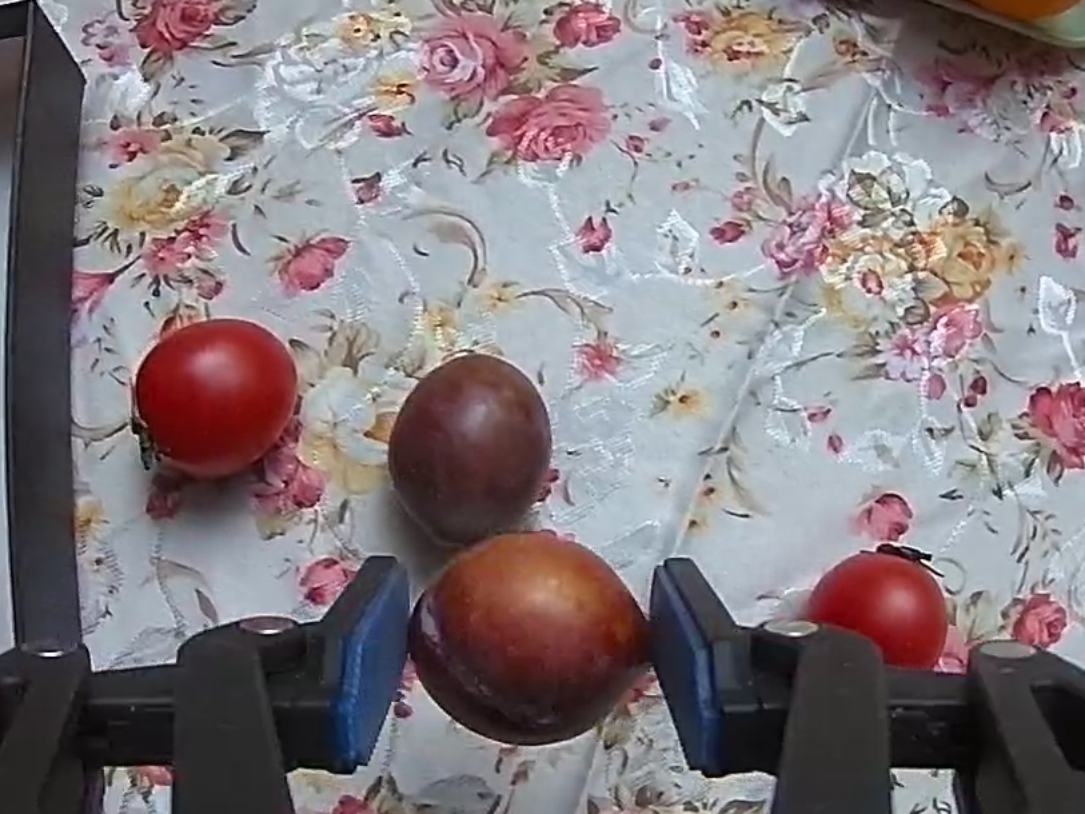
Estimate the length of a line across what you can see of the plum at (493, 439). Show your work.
Actual size ≈ 3.5 cm
Endpoints: (392, 480), (548, 417)
Size in the image = √((548 − 392)² + (480 − 417)²) = 168 px
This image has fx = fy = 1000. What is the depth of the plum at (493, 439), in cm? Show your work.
Distance = focal length × actual size ÷ size in the image = 1000 × 3.5 ÷ 168 = 20.8 cm
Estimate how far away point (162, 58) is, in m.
0.245
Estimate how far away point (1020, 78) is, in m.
0.266
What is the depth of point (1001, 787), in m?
0.075
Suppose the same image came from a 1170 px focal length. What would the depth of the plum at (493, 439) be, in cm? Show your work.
Distance = focal length × actual size ÷ size in the image = 1170 × 3.5 ÷ 168 = 24.4 cm
